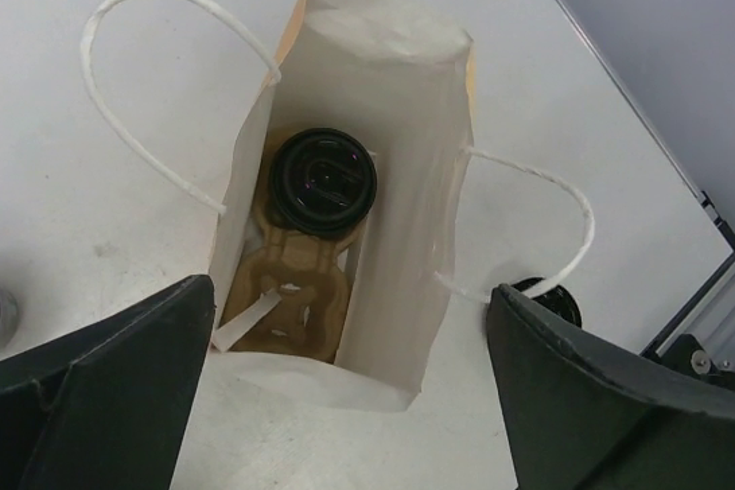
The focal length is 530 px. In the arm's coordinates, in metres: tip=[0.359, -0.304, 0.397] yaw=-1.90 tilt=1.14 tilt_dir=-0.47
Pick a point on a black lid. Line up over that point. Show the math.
Black lid: at (322, 171)
Where the gripper would land: (248, 337)
Error right in the image ~ 0.043 m
Error up in the image ~ 0.128 m
Image right, in the arm's axes = (cos(yaw), sin(yaw)) = (cos(-1.90), sin(-1.90)) = (-0.323, -0.946)
Image up, in the arm's axes = (-sin(yaw), cos(yaw)) = (0.946, -0.323)
Move = error right * image right + error up * image up = 0.043 * (-0.323, -0.946) + 0.128 * (0.946, -0.323) = (0.107, -0.082) m
New position = tip + move = (0.359, -0.304) + (0.107, -0.082) = (0.466, -0.386) m
Length of the move = sqrt(0.107**2 + (-0.082)**2) = 0.135 m
Lined up to begin with (within 0.02 m)? 0.135 >= 0.02, so no
